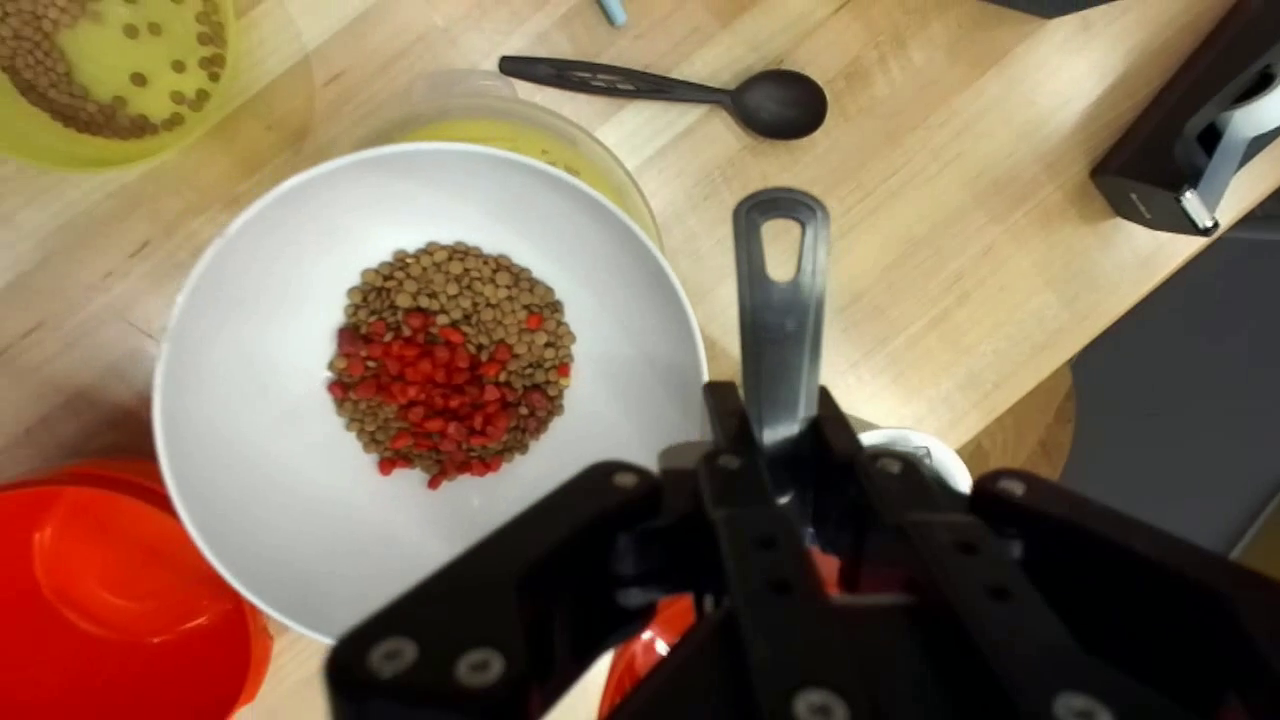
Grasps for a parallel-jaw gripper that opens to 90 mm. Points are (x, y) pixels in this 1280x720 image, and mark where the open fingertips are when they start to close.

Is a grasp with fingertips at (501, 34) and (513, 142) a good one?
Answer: No

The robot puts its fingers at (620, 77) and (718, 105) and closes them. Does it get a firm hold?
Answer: No

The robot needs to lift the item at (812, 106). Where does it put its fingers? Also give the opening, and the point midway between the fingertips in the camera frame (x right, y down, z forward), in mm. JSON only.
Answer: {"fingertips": [[666, 126], [669, 52]], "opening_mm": 35, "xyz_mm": [13, -134, 364]}

